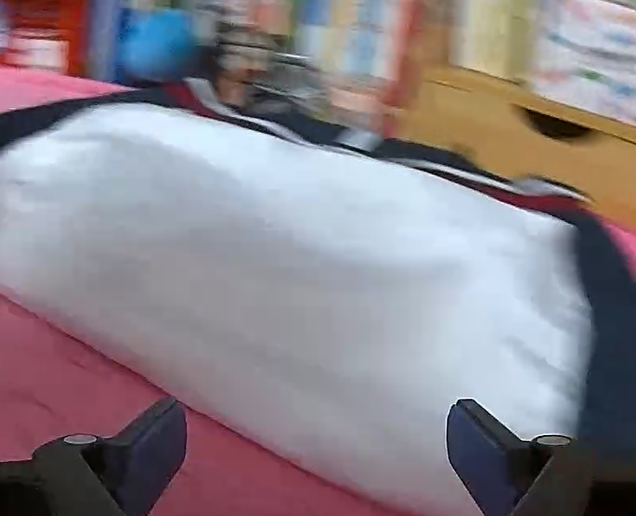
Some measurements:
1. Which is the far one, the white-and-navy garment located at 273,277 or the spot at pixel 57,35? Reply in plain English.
The farther one is the spot at pixel 57,35.
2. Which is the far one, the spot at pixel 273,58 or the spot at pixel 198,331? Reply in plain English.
The farther one is the spot at pixel 273,58.
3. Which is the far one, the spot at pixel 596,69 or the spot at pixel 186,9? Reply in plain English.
The farther one is the spot at pixel 186,9.
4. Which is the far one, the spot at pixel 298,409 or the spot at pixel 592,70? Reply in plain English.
The farther one is the spot at pixel 592,70.
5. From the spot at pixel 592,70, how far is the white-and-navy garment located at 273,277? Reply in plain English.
About 33.6 centimetres.
